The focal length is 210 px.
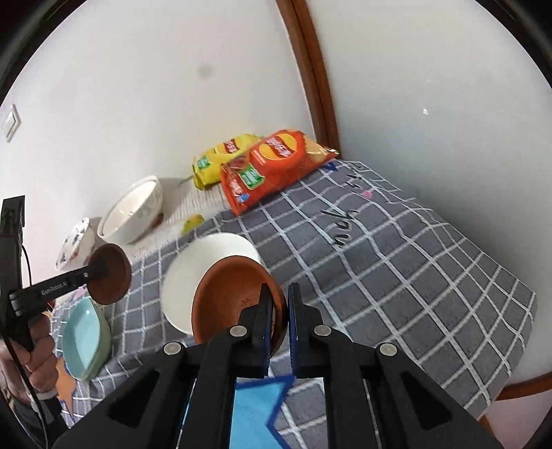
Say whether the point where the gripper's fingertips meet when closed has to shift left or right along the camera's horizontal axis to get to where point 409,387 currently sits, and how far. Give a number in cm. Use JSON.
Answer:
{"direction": "right", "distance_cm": 4.2}

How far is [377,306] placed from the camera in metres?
0.20

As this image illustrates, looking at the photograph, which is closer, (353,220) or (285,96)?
(353,220)

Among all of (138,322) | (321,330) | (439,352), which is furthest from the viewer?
(138,322)

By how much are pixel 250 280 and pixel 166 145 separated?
0.49 meters

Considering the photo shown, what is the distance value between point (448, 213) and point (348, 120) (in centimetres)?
32.6

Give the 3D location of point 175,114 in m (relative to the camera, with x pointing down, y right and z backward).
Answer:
(-0.292, -0.255, -0.408)

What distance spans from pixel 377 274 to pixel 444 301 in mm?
85

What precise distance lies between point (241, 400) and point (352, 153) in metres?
0.58

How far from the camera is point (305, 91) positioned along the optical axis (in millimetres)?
485

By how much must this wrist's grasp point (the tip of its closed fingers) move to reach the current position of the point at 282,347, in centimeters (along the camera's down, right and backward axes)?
(7.8, 0.1, -6.6)

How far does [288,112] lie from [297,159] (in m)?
0.28

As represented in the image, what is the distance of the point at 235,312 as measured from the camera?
0.12m

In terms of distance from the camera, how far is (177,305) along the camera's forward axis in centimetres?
21.1

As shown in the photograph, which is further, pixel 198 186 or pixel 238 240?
pixel 198 186

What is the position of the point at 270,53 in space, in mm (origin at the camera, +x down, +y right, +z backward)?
(-456, -24, -389)

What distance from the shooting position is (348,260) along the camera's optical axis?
23.5 centimetres

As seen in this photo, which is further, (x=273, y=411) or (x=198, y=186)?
(x=198, y=186)

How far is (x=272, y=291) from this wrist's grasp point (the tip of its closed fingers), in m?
0.02

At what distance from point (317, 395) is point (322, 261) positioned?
0.474 feet

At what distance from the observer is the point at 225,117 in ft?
1.53

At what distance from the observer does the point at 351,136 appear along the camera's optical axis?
0.49 meters

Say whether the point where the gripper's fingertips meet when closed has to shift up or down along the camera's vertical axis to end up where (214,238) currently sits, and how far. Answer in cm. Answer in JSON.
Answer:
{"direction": "up", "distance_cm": 3.2}

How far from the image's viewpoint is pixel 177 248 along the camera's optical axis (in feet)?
1.09

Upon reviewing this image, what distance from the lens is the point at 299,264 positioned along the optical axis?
0.25 m

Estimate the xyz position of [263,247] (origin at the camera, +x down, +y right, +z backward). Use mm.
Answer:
(16, -23, -285)

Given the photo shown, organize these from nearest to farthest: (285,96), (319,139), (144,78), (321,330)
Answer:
(321,330)
(144,78)
(285,96)
(319,139)
